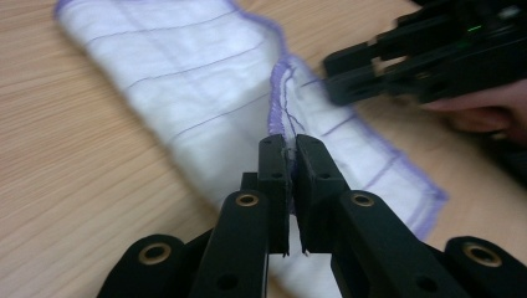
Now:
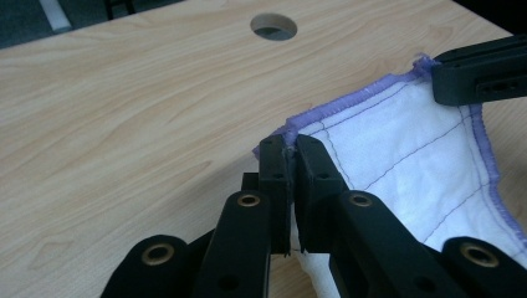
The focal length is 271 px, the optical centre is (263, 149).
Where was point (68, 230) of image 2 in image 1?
out of view
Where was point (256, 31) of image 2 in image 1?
out of view
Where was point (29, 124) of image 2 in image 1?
out of view
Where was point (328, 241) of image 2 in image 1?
on the gripper
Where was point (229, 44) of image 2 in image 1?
out of view
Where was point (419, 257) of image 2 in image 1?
on the gripper
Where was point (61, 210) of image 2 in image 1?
out of view
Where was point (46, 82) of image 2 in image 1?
out of view
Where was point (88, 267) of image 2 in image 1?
out of view
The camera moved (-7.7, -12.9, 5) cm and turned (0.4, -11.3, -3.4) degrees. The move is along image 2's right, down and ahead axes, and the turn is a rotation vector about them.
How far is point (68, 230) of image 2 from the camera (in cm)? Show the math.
In image 1: out of view, so can't triangulate
Estimated depth ≈ 15.5 cm
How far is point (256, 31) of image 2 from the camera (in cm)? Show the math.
In image 1: out of view, so can't triangulate
Estimated depth ≈ 29.2 cm
